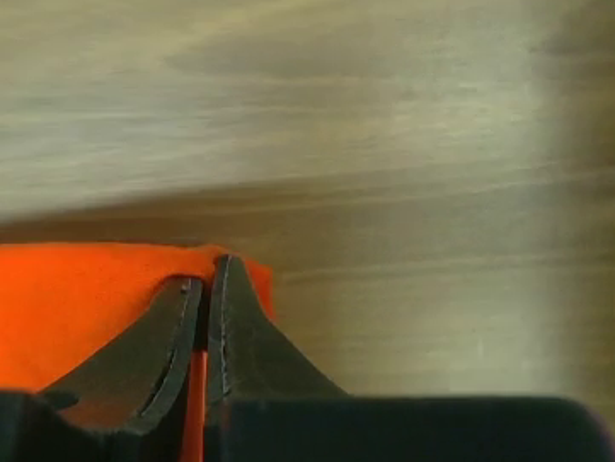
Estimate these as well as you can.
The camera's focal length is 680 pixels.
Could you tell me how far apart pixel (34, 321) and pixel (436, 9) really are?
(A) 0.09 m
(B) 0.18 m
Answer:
(B) 0.18 m
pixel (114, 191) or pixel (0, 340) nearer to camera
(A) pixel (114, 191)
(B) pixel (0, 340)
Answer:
(B) pixel (0, 340)
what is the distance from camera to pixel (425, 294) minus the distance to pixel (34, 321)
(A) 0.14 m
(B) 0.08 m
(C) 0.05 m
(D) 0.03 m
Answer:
(C) 0.05 m
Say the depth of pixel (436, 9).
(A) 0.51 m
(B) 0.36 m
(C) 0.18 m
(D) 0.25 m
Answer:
(D) 0.25 m
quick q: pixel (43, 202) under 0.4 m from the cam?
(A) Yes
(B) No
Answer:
(A) Yes
